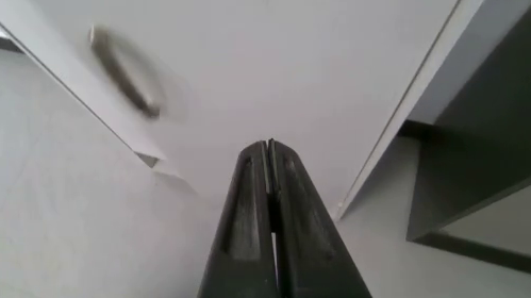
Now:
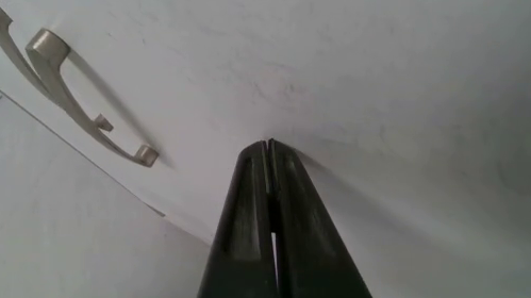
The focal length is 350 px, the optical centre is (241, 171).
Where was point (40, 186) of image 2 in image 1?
[30, 168]
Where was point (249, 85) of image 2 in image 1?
out of view
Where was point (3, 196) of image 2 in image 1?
out of view
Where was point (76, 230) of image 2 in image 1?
[73, 198]
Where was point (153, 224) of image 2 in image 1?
[144, 177]
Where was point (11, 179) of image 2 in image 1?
out of view
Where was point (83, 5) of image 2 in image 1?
out of view
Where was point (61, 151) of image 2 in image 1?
[43, 133]
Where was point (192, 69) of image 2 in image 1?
out of view
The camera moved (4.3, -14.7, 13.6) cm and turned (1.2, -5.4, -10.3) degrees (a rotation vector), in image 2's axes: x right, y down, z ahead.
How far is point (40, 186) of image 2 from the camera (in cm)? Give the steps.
In image 1: (30, 168)
Lens distortion: small
Corrected for the turn = (30, 168) rotated by (-1.2, 5.4, 10.3) degrees = (76, 142)
Parallax in y = 142 - 186 = -44 px
Pixels from centre = 142 - 171 = -29 px
Depth = (focal length * move down - pixels from centre * move ahead) / parallax = (350 * (-14.7) - (-29) * 13.6) / (-44) = (-5145 - (-394.4)) / (-44) = -4750.6 / (-44) = 108.0 cm
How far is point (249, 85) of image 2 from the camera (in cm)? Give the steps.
In image 1: out of view, so can't triangulate
Depth ~ 11.3 cm
